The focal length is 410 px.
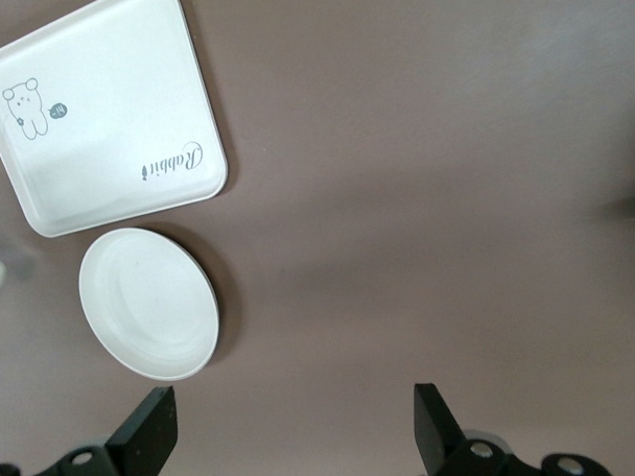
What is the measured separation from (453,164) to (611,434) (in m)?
0.306

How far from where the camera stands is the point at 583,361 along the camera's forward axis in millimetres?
373

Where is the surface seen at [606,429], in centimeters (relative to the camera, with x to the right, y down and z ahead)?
(28.1, 18.6, 38.3)

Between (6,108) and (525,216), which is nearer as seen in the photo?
(525,216)

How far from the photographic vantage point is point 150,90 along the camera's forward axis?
427mm

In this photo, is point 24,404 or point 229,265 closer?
point 229,265

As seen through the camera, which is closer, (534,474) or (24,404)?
(534,474)

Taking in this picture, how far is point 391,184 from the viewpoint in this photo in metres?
0.383

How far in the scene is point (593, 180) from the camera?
0.332 m

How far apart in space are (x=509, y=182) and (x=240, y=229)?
0.271 metres

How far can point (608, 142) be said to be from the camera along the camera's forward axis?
0.322 meters

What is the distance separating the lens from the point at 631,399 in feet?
1.210

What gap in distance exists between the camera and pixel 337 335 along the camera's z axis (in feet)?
1.457

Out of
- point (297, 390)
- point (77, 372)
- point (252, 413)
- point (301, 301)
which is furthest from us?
point (77, 372)

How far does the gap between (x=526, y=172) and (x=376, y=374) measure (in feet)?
0.840

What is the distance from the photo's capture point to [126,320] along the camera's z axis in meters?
0.528

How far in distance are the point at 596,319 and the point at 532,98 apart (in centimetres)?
20.7

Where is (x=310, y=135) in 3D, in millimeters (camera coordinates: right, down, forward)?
(-6, -100, 394)

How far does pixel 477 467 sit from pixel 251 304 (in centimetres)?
39.0

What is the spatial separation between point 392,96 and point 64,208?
420 millimetres

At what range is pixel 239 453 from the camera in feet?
1.763

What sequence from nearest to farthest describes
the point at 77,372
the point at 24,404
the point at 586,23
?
the point at 586,23 → the point at 77,372 → the point at 24,404

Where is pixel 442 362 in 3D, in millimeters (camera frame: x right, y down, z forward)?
(130, 130, 416)
